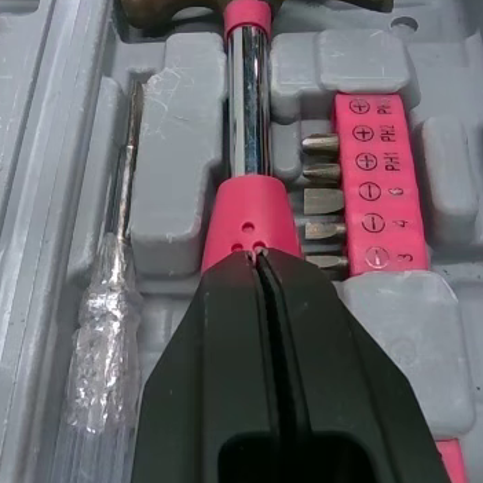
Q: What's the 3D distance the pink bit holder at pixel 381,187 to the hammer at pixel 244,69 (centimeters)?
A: Around 4.4 cm.
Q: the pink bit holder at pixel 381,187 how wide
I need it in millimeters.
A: Around 16 mm.
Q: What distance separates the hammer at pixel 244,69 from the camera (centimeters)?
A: Around 13.2 cm.
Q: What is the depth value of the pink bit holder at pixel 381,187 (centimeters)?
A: Around 11.7 cm.
